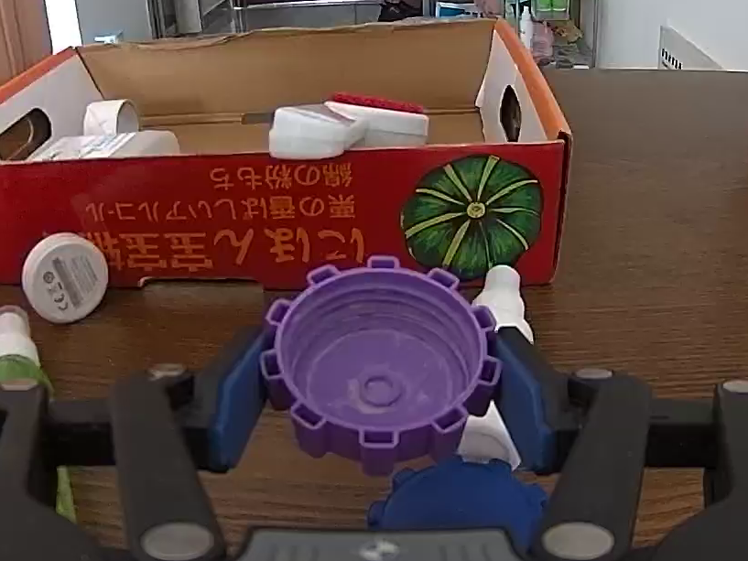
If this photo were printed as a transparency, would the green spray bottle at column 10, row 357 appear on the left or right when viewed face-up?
left
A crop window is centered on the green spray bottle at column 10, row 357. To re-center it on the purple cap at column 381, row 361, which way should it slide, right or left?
right
